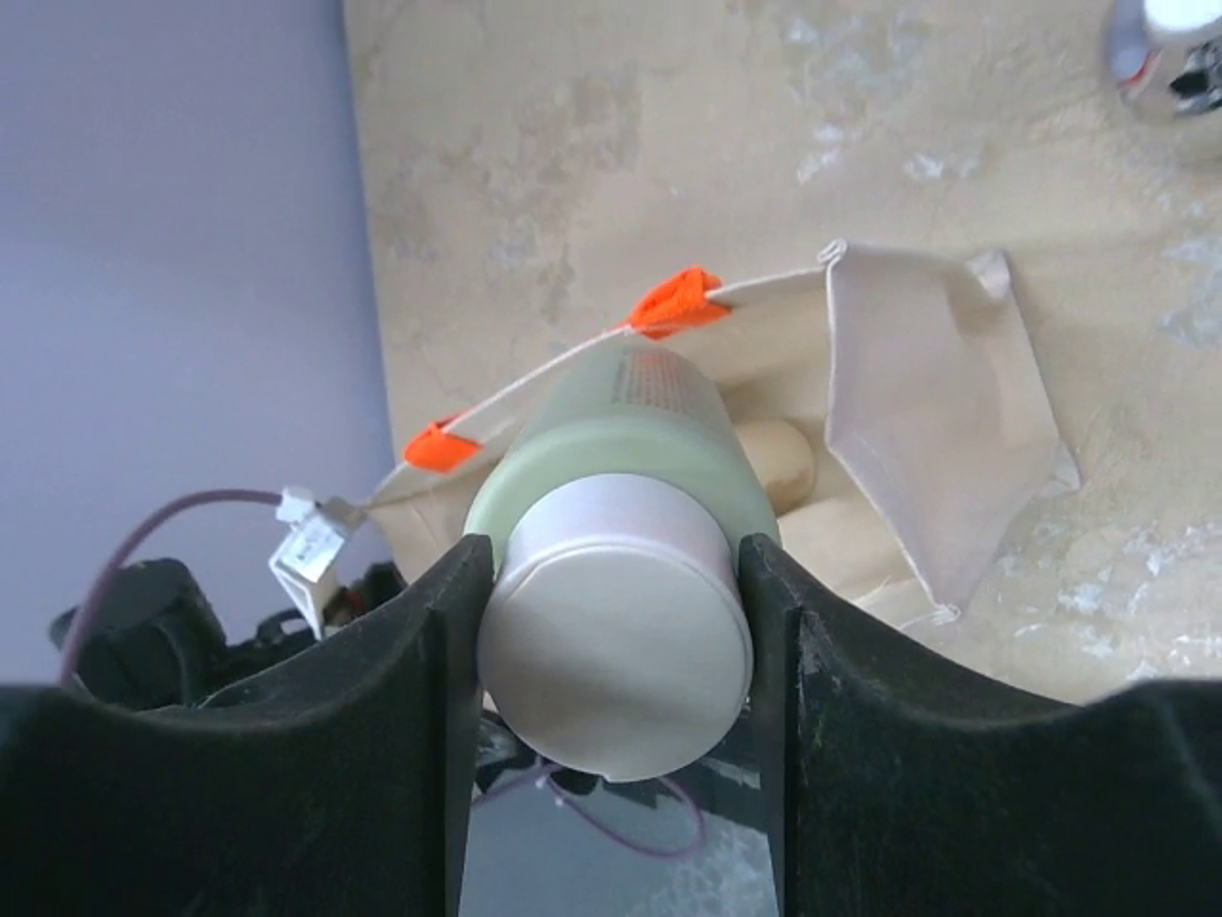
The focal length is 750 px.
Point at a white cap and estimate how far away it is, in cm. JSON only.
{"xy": [613, 631], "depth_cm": 12.2}
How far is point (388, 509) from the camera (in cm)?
46.5
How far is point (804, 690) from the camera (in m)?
0.099
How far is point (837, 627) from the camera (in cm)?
9.6
